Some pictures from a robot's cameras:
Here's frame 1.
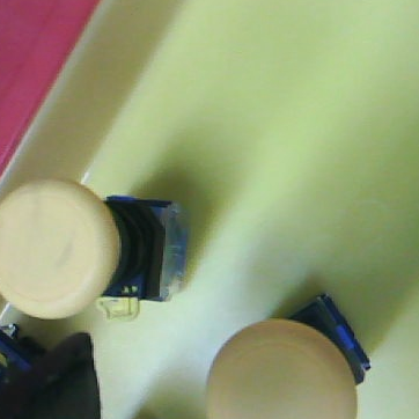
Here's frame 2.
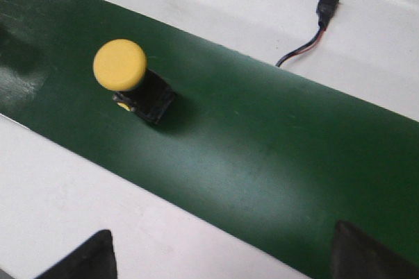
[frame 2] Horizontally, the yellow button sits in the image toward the left.
